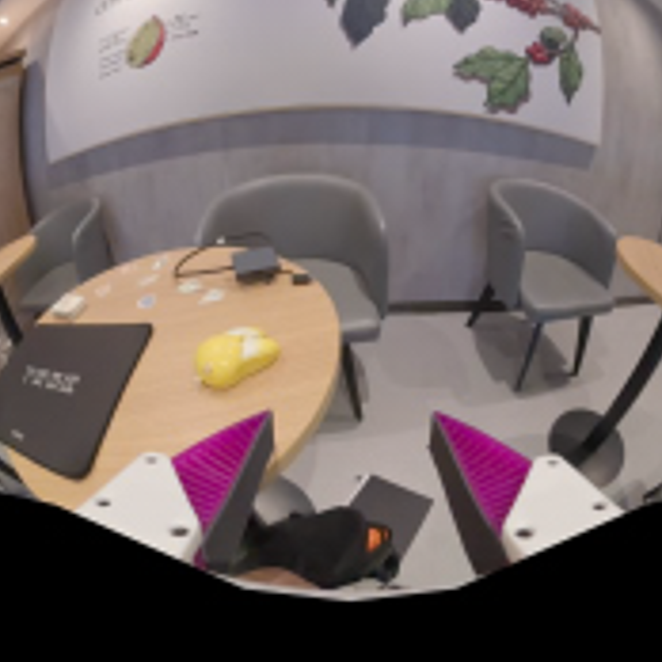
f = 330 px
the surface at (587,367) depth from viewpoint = 135.5 cm
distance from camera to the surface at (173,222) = 147.5 cm
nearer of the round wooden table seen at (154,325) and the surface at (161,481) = the surface at (161,481)
